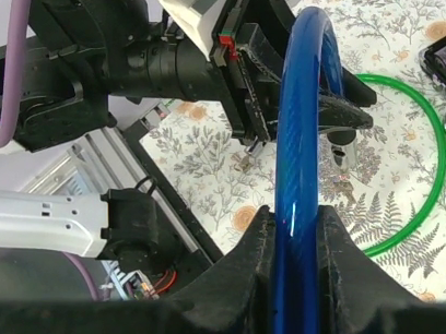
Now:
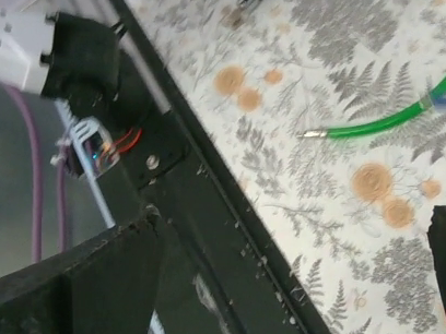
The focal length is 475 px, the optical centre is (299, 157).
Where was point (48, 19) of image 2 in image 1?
[102, 196]
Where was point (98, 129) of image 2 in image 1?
[136, 271]
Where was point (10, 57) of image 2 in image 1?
[77, 235]
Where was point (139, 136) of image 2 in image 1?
[175, 277]
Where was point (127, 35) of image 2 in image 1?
[156, 189]
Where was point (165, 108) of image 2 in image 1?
[194, 247]
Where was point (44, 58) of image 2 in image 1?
[103, 232]
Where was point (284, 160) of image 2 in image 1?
hidden
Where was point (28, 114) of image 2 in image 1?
[71, 262]
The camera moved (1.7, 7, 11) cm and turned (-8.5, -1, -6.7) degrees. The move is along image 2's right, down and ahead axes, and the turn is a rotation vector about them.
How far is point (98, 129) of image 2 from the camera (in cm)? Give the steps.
Same point in image 1: (136, 271)
Lens distortion: small
With the camera's turn undone = (136, 271) rotated by (8.5, 1, 6.7) degrees = (141, 180)
Shift in y = 180 - 129 = 51 px
Pixels from centre = 180 - 157 = 23 px
Depth = (focal length × move down - pixels from centre × move ahead) / shift = (475 × 7 - 23 × 11) / 51 = (3325 - 253) / 51 = 3072 / 51 = 60.2 cm
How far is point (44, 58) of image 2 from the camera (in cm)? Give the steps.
Same point in image 1: (103, 232)
Lens distortion: small
With the camera's turn undone = (103, 232) rotated by (8.5, 1, 6.7) degrees = (111, 138)
Shift in y = 138 - 58 = 80 px
Pixels from centre = 138 - 157 = -19 px
Depth = (focal length × move down - pixels from centre × move ahead) / shift = (475 × 7 - (-19) × 11) / 80 = (3325 - (-209)) / 80 = 3534 / 80 = 44.2 cm
